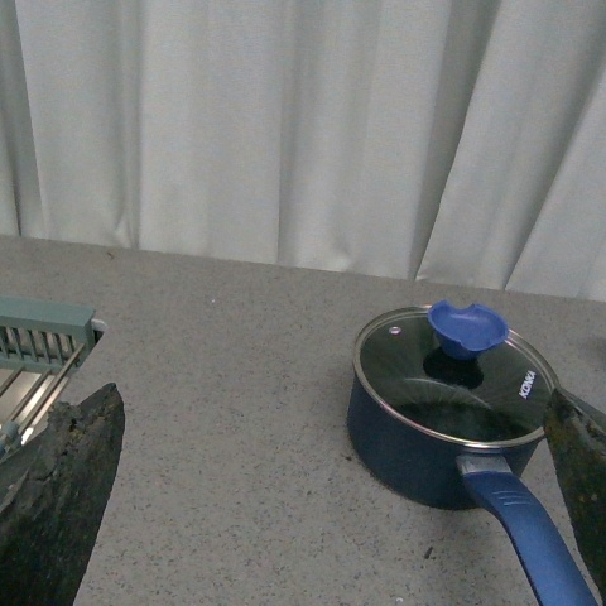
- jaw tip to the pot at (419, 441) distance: 286mm
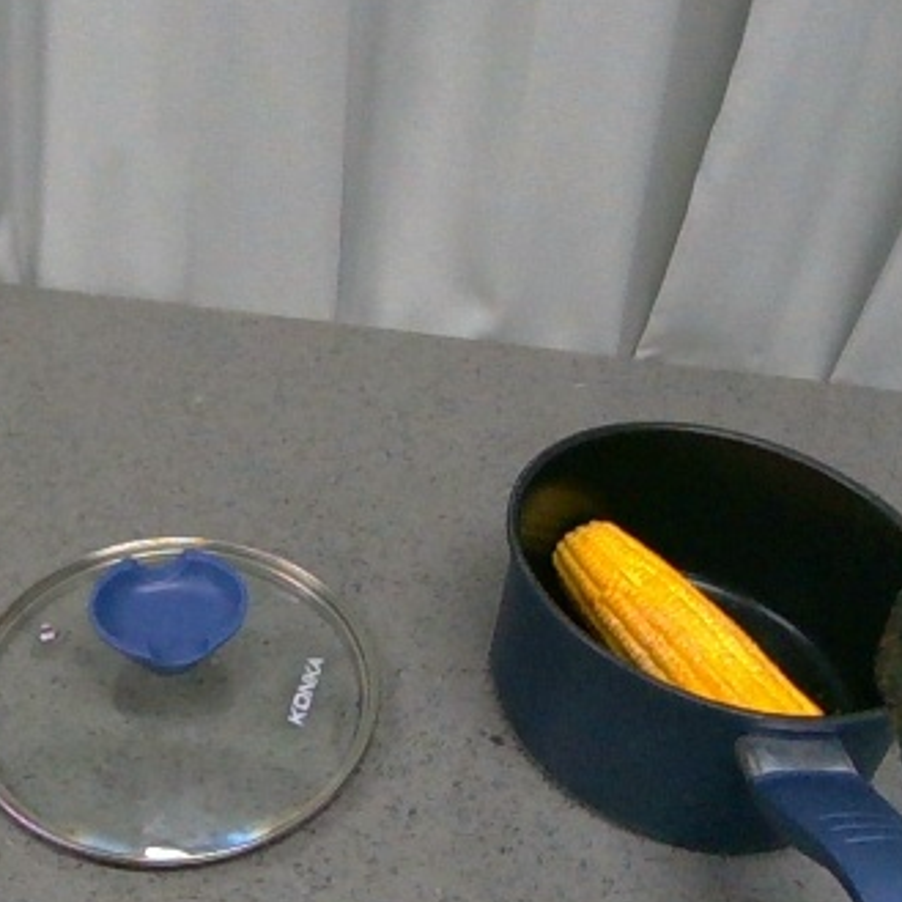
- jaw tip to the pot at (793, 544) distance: 431mm
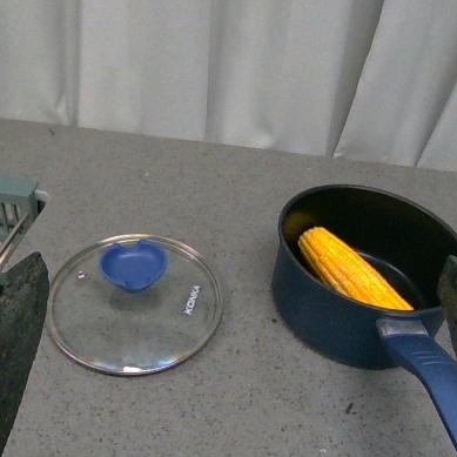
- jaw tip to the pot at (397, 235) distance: 433mm
